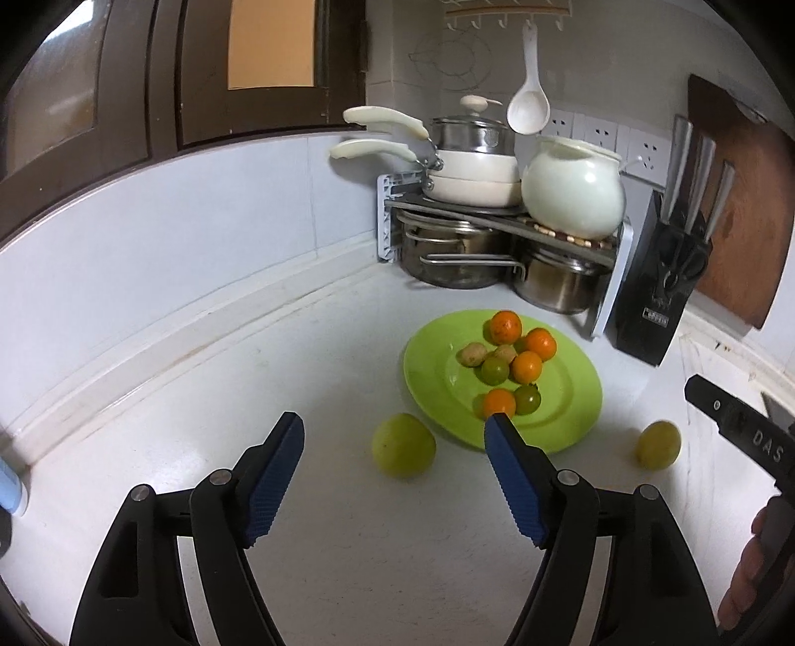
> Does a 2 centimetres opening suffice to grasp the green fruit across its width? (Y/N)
N
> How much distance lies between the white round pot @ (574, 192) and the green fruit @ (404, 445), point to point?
Close to 33.6 centimetres.
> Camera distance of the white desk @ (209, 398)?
Roughly 28.6 centimetres from the viewpoint.
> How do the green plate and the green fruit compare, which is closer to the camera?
The nearer one is the green fruit.
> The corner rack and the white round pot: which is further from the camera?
That would be the corner rack.
